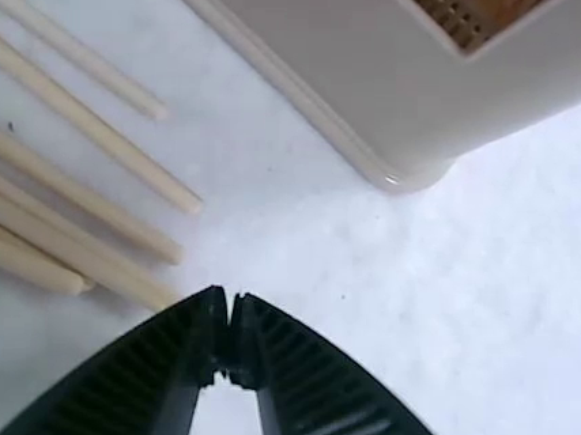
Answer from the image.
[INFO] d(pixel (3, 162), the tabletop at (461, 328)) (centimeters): 13.7
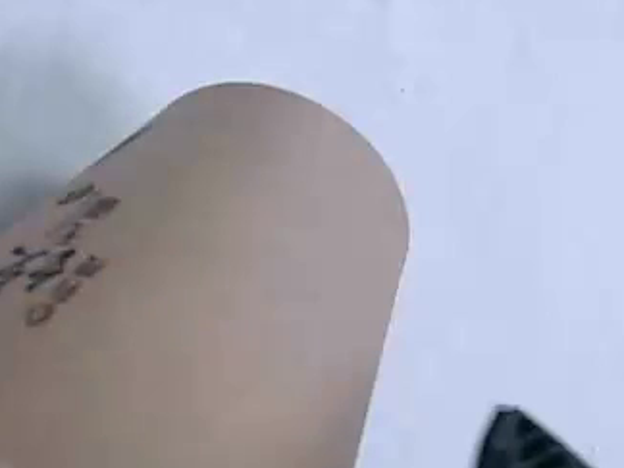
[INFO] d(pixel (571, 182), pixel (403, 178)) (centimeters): 8.5
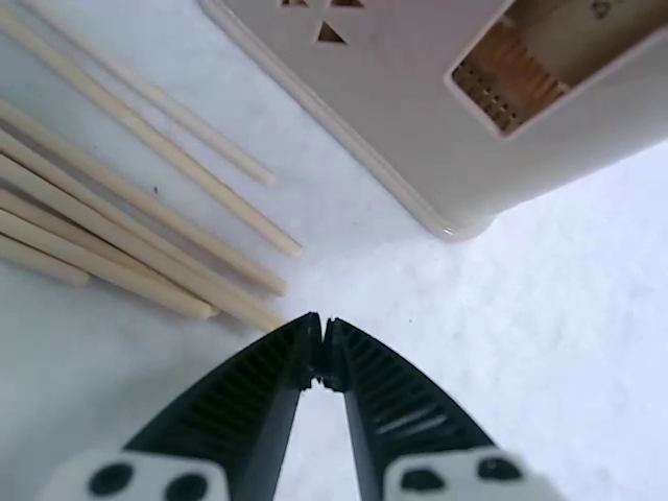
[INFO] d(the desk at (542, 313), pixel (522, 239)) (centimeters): 3.2
